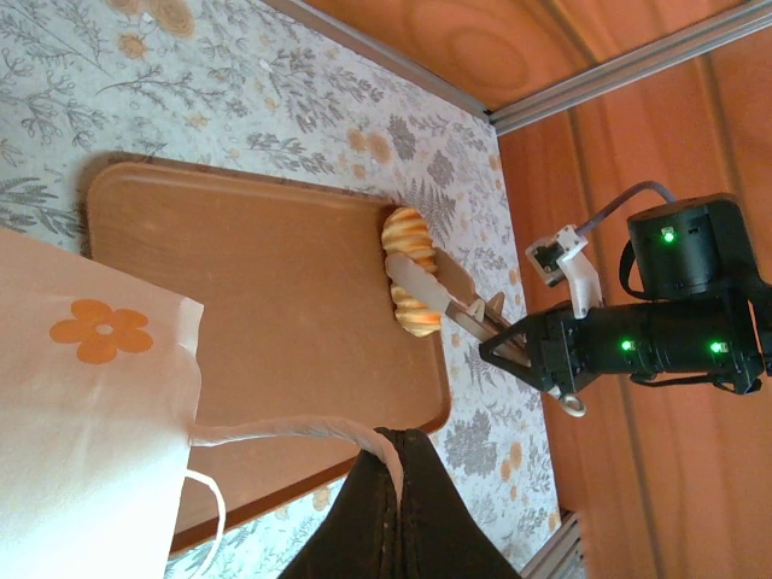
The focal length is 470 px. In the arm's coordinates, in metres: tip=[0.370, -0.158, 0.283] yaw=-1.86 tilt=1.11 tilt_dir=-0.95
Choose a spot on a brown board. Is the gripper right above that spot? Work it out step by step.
Brown board: pixel (280, 258)
Going straight down, the gripper lands at: (19, 447)
Gap right in the image ≈ 0.163 m
Gap up in the image ≈ 0.162 m
Image right, in the arm's axes = (cos(yaw), sin(yaw)) = (cos(-1.86), sin(-1.86)) = (-0.285, -0.958)
Image up, in the arm's axes = (-sin(yaw), cos(yaw)) = (0.958, -0.285)
Move = gap right × image right + gap up × image up = 0.163 × (-0.285, -0.958) + 0.162 × (0.958, -0.285) = (0.109, -0.202) m
Target = tip + move = (0.370, -0.158) + (0.109, -0.202) = (0.479, -0.360) m
Distance to move = √(0.109² + (-0.202)²) = 0.230 m
Lined up (within 0.02 m)? 0.230 ≥ 0.02, so no
